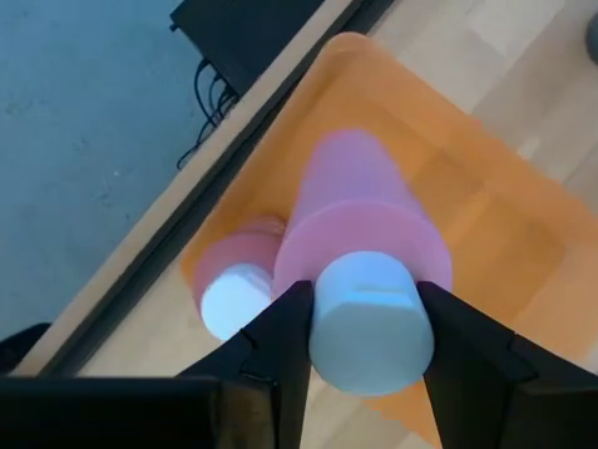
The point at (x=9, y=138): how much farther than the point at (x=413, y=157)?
Roughly 845 millimetres.
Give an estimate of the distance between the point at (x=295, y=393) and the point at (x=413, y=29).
Roughly 299 millimetres.
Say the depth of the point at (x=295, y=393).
Roughly 77 millimetres.
